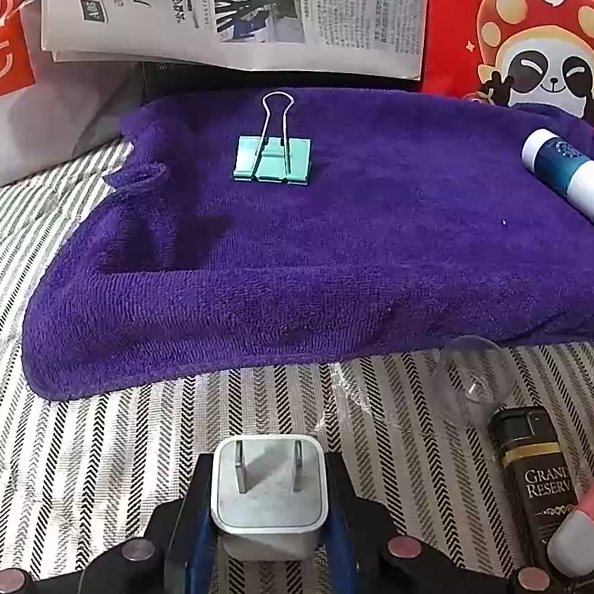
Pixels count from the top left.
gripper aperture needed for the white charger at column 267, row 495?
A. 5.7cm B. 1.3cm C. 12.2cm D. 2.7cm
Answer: D. 2.7cm
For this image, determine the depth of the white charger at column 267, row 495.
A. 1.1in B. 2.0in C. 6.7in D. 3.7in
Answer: D. 3.7in
